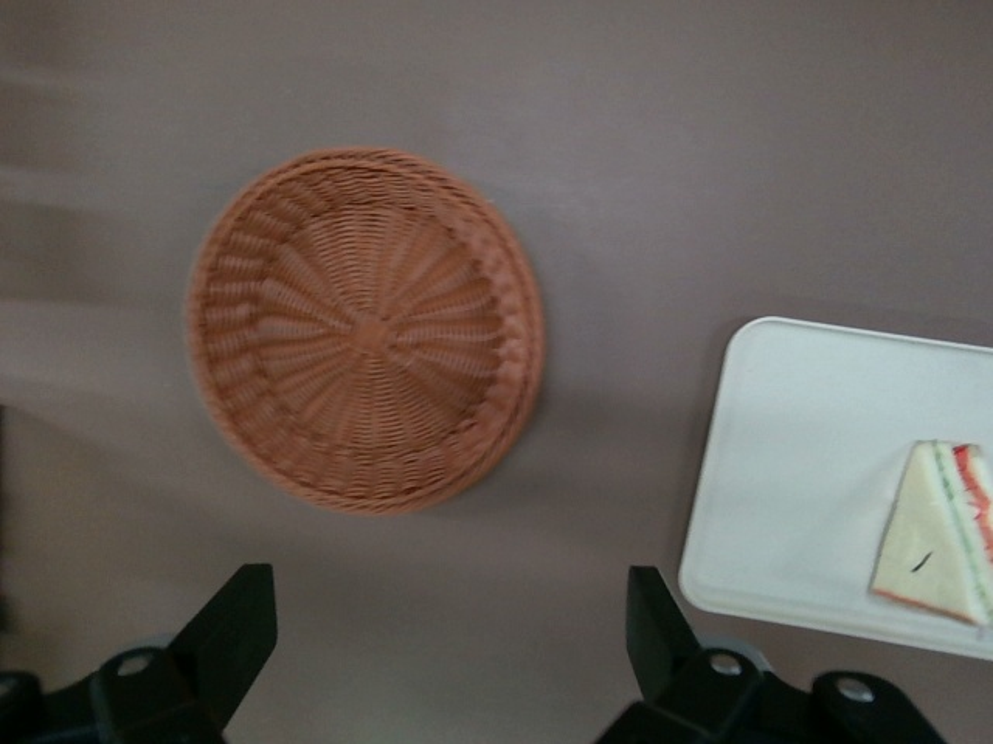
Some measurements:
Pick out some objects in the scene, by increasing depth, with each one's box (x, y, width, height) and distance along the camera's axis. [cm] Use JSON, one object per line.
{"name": "white tray", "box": [680, 318, 313, 341], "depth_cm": 50.6}
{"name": "brown wicker basket", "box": [188, 149, 357, 366], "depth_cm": 51.8}

